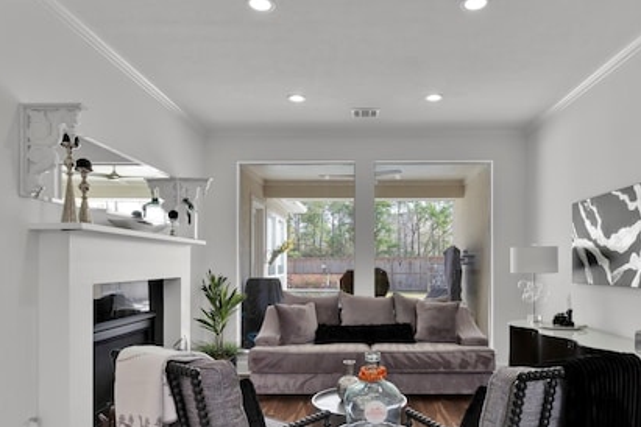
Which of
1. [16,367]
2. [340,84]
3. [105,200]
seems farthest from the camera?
[340,84]

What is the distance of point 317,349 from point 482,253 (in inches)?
94.1

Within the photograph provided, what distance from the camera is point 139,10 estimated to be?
3143 millimetres

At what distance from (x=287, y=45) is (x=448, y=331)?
304cm

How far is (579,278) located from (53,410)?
3.86m

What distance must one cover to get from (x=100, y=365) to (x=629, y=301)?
11.8 ft

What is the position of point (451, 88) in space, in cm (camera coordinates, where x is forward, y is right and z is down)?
(430, 111, -105)

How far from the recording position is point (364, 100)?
15.3 ft

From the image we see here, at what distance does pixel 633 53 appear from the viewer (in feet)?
11.1

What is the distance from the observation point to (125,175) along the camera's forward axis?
12.9 feet

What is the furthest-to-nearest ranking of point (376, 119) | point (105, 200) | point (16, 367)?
1. point (376, 119)
2. point (105, 200)
3. point (16, 367)

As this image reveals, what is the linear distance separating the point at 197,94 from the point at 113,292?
6.36 ft

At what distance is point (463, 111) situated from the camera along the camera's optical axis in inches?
194

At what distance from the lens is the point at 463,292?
5914mm

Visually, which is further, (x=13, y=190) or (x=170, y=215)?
(x=170, y=215)

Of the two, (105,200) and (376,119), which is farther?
(376,119)

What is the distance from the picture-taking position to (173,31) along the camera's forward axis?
3.41 metres

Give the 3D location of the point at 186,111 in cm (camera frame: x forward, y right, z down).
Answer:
(510, -128, -97)

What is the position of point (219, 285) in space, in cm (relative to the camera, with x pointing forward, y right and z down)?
(522, -103, 76)

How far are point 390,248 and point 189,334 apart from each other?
7.99ft

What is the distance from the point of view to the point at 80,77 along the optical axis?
133 inches

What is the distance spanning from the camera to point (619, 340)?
3.21 metres
